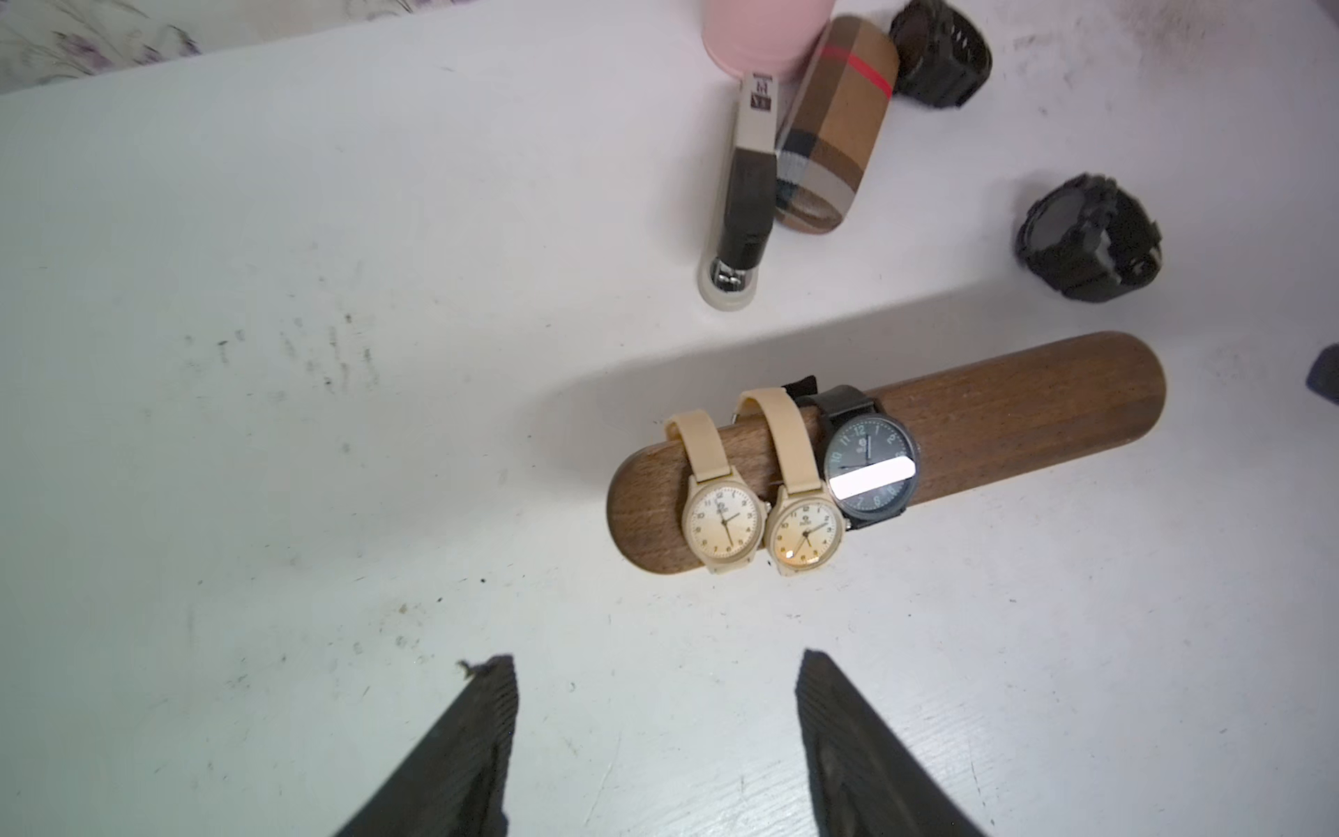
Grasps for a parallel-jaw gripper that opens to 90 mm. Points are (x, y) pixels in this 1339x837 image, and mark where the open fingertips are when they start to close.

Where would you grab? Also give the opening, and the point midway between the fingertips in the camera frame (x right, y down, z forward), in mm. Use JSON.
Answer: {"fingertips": [[1038, 191], [1144, 300]], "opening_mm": 90, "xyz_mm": [275, -101, 300]}

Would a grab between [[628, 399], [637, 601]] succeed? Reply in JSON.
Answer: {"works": false, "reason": "off_balance"}

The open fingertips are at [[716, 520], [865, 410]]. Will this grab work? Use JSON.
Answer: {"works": false, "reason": "finger_hits_object"}

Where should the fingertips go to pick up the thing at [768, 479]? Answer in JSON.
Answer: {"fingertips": [[756, 382], [783, 594]]}

